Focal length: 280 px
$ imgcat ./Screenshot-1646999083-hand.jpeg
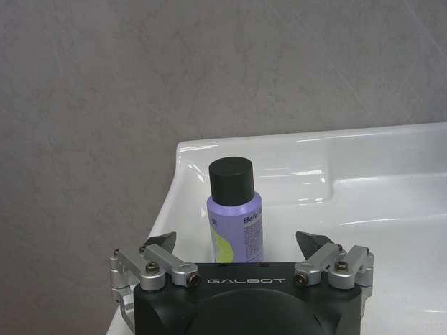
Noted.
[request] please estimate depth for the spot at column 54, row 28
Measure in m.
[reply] roughly 0.369 m
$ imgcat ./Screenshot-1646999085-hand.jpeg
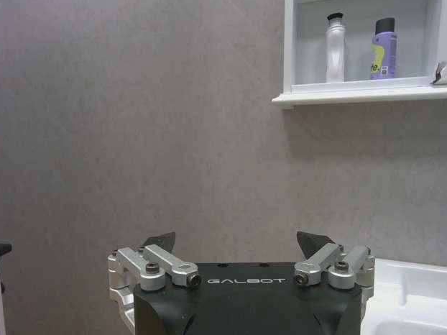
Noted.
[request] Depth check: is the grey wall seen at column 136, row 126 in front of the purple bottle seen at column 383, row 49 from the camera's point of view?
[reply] no
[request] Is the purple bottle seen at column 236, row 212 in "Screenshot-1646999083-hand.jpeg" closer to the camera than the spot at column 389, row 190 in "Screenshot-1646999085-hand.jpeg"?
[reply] yes
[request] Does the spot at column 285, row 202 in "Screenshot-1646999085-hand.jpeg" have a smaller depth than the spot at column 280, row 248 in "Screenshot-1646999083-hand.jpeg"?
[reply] no
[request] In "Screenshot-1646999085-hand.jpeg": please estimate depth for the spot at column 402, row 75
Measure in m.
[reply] roughly 0.622 m
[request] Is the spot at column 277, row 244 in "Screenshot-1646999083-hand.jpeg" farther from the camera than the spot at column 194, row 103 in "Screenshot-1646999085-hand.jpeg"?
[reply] no
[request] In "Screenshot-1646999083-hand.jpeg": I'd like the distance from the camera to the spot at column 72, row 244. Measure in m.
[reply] roughly 0.546 m
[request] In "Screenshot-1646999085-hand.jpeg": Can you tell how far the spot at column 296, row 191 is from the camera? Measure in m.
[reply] roughly 0.735 m
